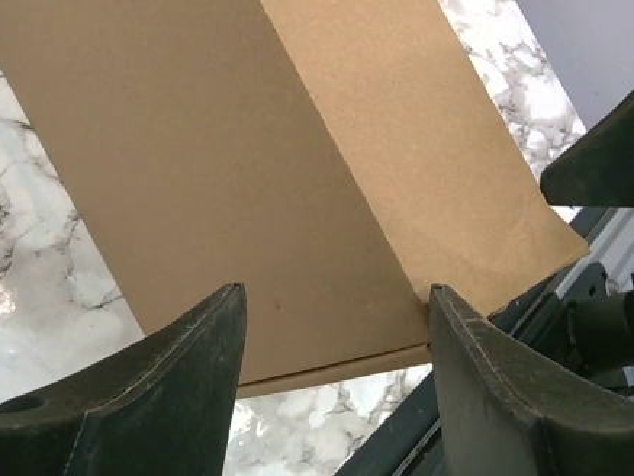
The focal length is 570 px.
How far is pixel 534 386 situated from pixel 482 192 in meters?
0.091

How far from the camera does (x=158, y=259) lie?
244mm

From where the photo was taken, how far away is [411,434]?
0.373 m

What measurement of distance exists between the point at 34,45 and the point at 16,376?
143 millimetres

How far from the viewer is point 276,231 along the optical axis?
0.179m

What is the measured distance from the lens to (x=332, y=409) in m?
0.340

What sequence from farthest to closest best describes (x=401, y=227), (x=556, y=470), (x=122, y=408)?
(x=401, y=227)
(x=122, y=408)
(x=556, y=470)

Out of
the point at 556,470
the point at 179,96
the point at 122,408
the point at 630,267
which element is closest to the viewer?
the point at 556,470

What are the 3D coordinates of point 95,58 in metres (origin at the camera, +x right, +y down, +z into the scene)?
(-0.084, -0.068, 0.219)

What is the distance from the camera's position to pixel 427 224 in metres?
0.153

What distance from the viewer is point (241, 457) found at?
300 millimetres

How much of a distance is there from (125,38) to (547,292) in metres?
0.436

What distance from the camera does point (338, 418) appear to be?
340mm

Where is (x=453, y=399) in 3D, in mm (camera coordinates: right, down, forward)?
(27, 32, 109)

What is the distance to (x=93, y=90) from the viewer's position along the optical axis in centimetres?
23.0

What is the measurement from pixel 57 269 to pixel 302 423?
154 millimetres

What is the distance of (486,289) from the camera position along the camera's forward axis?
6.05 inches

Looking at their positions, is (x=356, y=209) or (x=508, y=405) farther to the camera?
(x=356, y=209)

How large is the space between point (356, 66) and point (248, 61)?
0.030 meters

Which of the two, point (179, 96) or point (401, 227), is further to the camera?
point (179, 96)

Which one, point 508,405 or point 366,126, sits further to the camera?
point 366,126

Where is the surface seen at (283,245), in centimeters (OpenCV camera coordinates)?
(-1.0, 0.2, 17.9)
